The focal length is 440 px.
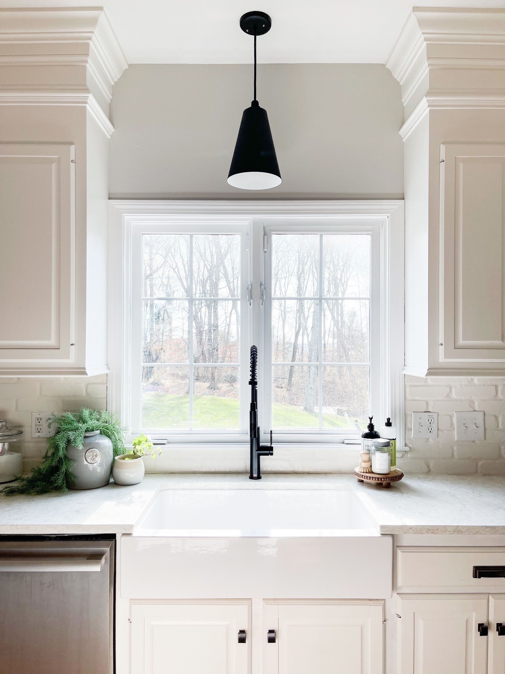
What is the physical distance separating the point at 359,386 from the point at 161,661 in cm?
130

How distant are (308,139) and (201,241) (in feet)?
2.15

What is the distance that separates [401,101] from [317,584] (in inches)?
77.1

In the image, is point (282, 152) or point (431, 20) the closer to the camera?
point (431, 20)

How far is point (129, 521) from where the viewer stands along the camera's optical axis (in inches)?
55.3

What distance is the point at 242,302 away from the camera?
2043mm

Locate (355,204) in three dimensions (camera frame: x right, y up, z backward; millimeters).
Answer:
(458, 586, -1938)

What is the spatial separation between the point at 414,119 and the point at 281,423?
141 cm

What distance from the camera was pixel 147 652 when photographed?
1375 mm

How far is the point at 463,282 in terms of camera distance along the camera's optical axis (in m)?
1.64

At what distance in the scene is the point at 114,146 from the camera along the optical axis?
1.94 metres

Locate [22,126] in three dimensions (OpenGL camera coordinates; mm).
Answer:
(-867, 794, -1648)

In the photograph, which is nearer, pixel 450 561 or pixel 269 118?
pixel 450 561

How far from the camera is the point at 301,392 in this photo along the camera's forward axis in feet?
6.72

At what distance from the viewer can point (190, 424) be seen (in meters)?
2.04

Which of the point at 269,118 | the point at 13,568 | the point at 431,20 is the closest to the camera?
the point at 13,568

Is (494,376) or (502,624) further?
(494,376)

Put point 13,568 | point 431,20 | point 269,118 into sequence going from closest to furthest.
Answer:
1. point 13,568
2. point 431,20
3. point 269,118

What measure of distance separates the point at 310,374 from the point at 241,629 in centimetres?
104

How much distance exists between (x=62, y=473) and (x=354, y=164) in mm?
1772

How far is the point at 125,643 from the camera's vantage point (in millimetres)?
1391

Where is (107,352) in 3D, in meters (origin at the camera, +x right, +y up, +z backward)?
(-0.64, -0.07, -1.95)

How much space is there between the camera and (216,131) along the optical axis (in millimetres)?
1937
